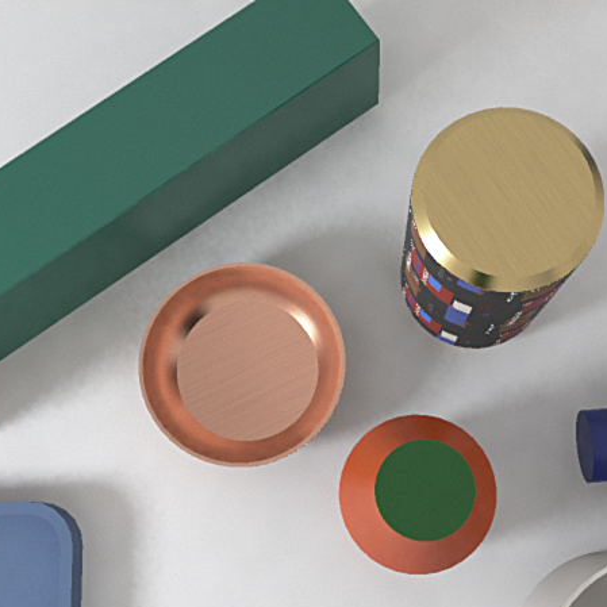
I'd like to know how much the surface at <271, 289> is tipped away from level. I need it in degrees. about 50°
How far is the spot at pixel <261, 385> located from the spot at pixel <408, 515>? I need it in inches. about 6.5in
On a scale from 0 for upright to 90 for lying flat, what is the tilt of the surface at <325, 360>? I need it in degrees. about 46°
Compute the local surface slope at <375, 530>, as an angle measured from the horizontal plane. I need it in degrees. about 64°
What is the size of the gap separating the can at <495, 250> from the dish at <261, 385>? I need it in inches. about 1.3in
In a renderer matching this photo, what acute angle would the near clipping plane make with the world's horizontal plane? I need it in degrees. about 13°
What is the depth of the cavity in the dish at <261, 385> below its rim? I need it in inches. about 0.8in
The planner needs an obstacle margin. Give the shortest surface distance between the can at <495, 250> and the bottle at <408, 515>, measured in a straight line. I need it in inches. about 1.7in
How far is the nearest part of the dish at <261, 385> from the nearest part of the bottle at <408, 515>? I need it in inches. about 0.8in
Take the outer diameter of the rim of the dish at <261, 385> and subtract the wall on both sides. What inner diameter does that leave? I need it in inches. about 3.4in
